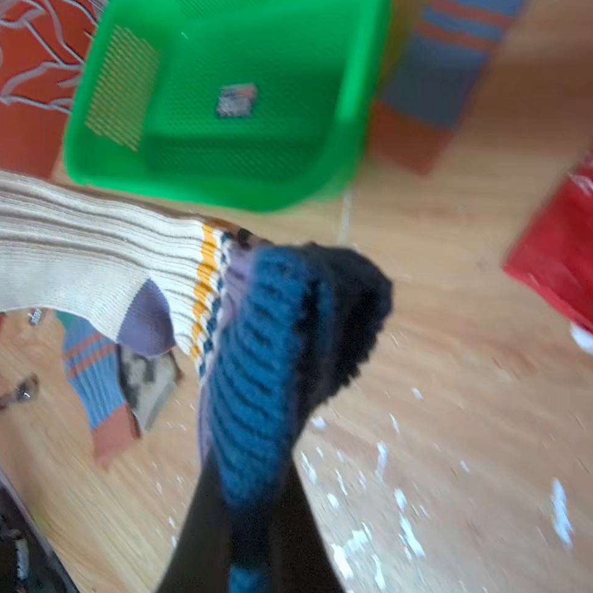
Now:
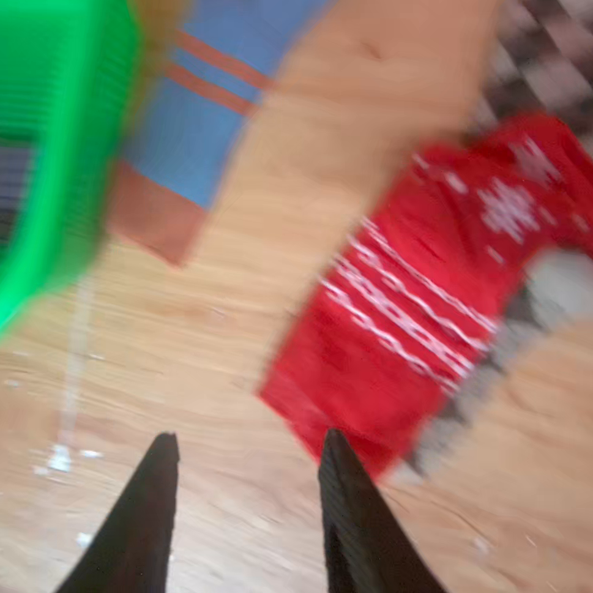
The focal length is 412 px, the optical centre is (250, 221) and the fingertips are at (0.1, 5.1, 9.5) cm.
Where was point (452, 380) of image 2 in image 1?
out of view
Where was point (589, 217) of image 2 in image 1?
out of view
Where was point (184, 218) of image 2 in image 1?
[433, 138]
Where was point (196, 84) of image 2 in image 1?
[444, 35]
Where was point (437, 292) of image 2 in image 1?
out of view
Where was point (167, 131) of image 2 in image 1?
[418, 74]
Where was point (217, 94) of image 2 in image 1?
[463, 39]
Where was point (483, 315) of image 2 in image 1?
out of view
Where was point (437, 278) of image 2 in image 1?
out of view
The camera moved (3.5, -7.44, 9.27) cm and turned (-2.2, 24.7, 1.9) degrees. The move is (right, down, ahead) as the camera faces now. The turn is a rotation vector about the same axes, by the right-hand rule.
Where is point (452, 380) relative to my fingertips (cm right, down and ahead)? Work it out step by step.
Match in image 1: out of view, so can't triangulate
Depth ≈ 20.1 cm
Right of the camera ≈ 9.9 cm
Down from the camera ≈ 7.3 cm
From the fingertips = (right, down, depth) − fingertips = (9.9, 7.3, 20.1) − (0.1, 5.1, 9.5) = (9.8, 2.2, 10.6) cm
Is that point where the fingertips would close? no
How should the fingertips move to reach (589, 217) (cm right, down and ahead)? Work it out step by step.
Match in image 1: out of view, so can't triangulate
Depth ≈ 19.6 cm
Right of the camera = (x − centre x) × depth / focal length = (589 − 250) × 19.6 / 412 = 16.1 cm
Down from the camera = (y − centre y) × depth / focal length = (217 − 221) × 19.6 / 412 = -0.2 cm
From the fingertips = (right, down, depth) − fingertips = (16.1, -0.2, 19.6) − (0.1, 5.1, 9.5) = (16.0, -5.3, 10.1) cm
Is that point where the fingertips would close? no
